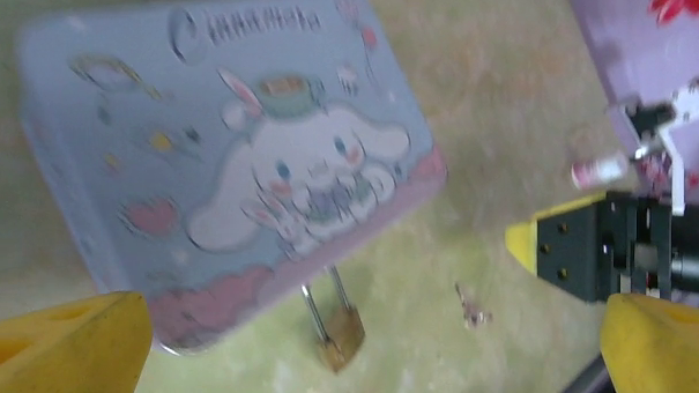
Gripper-to-padlock alignment offset, please. Report lengths in cm.
1.8 centimeters to the left; 14.1 centimeters down.
Along the approach direction, how far is the padlock past the fingertips? Report lengths in cm.
Around 9.7 centimeters.
